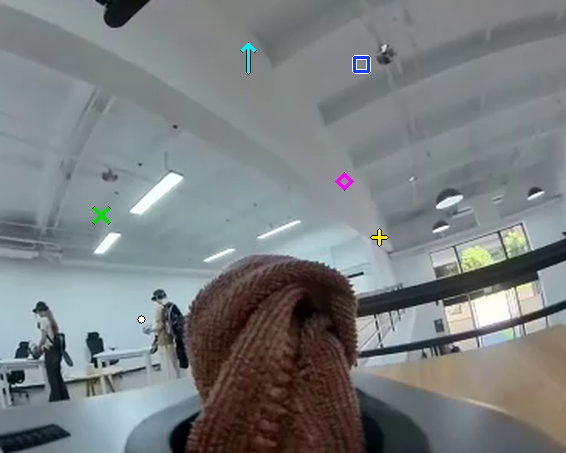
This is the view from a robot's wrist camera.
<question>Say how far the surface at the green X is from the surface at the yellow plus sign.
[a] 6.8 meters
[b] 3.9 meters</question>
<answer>a</answer>
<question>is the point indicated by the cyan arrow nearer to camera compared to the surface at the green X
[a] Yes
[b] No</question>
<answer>a</answer>
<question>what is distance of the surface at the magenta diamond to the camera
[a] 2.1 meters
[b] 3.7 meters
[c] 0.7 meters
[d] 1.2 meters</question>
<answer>b</answer>
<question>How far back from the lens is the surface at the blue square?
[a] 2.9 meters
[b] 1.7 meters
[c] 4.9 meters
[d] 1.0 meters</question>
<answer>a</answer>
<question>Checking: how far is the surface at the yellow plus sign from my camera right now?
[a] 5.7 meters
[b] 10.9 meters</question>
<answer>a</answer>
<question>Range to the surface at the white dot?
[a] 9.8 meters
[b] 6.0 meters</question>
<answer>b</answer>
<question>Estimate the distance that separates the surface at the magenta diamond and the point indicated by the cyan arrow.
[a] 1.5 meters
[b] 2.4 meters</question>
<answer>b</answer>
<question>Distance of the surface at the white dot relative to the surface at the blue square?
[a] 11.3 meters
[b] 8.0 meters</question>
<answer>b</answer>
